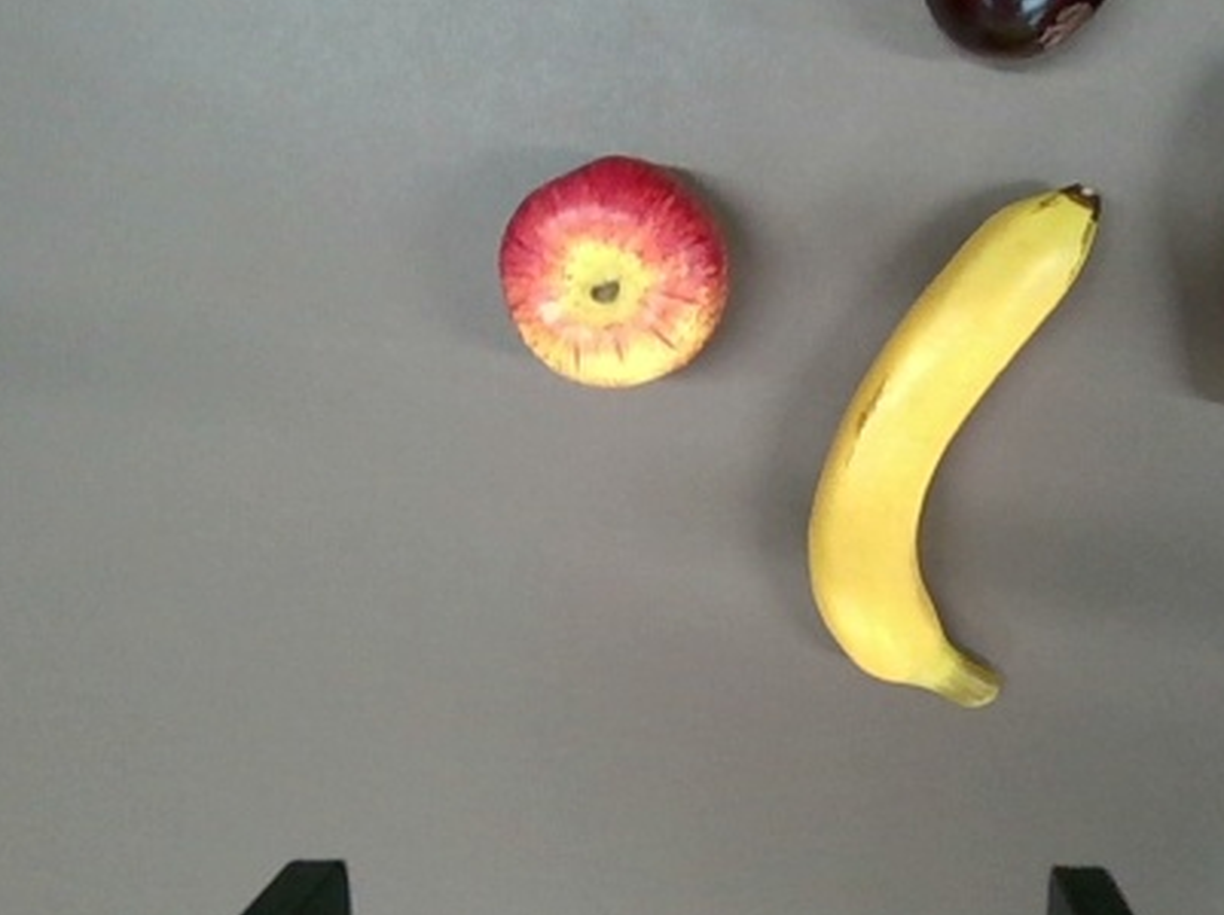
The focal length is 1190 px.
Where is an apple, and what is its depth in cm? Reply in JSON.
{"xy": [612, 254], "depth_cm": 35.7}
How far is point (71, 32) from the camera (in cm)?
40.5
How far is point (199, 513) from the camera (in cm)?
45.4
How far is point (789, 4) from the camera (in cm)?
39.4
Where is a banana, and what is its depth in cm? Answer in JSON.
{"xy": [1017, 263], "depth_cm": 37.9}
